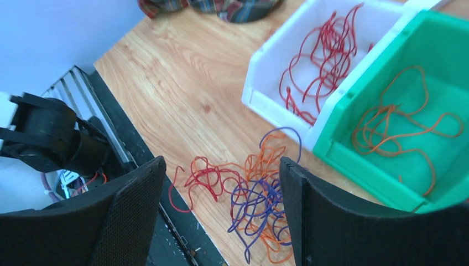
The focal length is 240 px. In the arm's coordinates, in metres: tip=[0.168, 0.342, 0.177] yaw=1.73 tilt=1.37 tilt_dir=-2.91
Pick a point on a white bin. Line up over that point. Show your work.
White bin: at (378, 27)
Going straight down, the gripper lands at: (271, 208)
Gap right in the image ≈ 0.153 m
Gap up in the image ≈ 0.186 m
Image right, in the arm's axes = (cos(yaw), sin(yaw)) = (cos(1.73), sin(1.73)) = (-0.159, 0.987)
Image up, in the arm's axes = (-sin(yaw), cos(yaw)) = (-0.987, -0.159)
Move = gap right * image right + gap up * image up = 0.153 * (-0.159, 0.987) + 0.186 * (-0.987, -0.159) = (-0.208, 0.121) m
Goal = tip + move = (0.168, 0.342) + (-0.208, 0.121) = (-0.040, 0.463) m
Distance to move = sqrt((-0.208)^2 + 0.121^2) = 0.241 m
Lined up already (within 0.02 m)? 0.241 >= 0.02, so no
